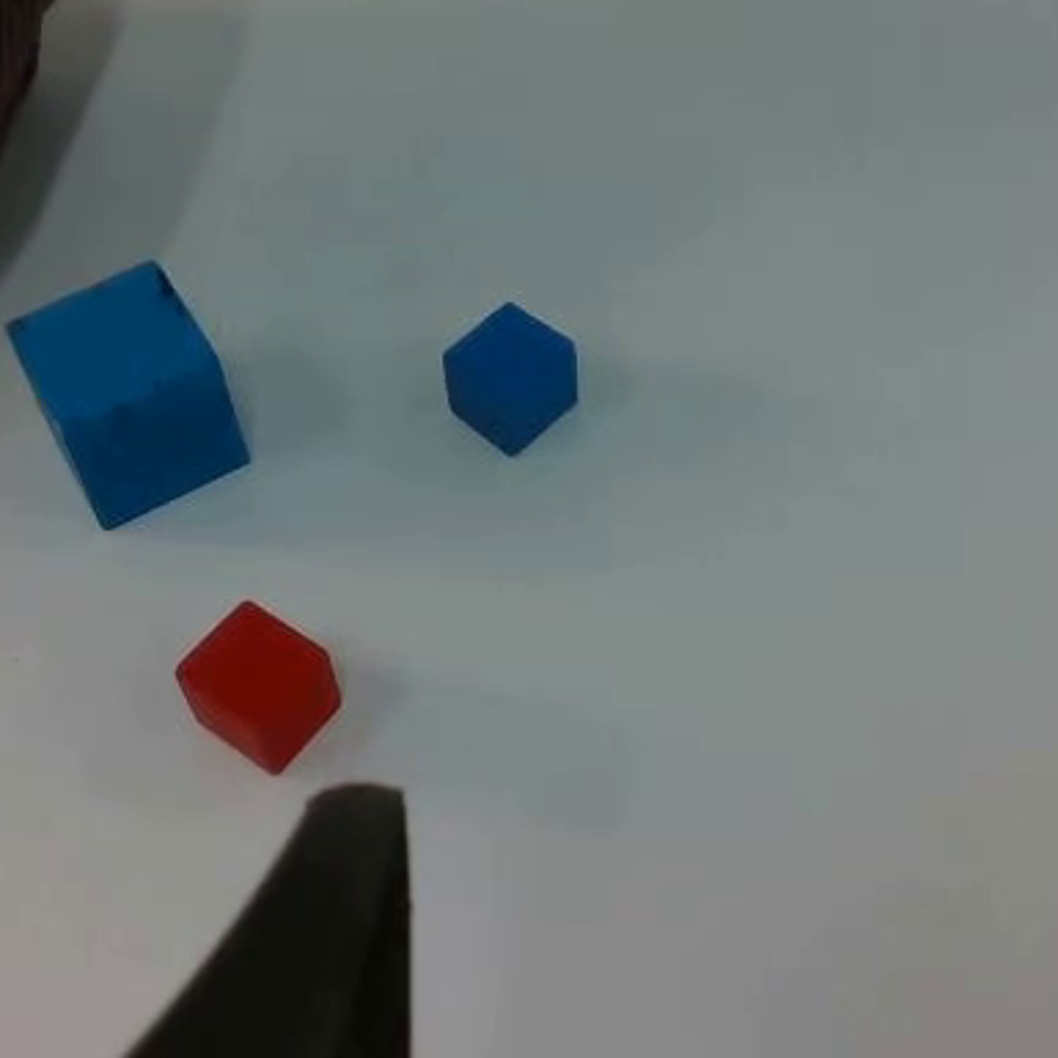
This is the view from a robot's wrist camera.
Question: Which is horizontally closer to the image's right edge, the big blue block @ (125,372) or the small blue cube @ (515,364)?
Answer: the small blue cube

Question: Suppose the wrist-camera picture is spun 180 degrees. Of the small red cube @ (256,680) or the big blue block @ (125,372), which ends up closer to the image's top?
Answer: the small red cube

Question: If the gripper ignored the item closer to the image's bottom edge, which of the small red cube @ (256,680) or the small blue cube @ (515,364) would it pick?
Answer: the small blue cube

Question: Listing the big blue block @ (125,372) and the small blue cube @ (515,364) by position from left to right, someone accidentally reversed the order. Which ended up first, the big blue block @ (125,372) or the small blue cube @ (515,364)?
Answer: the small blue cube

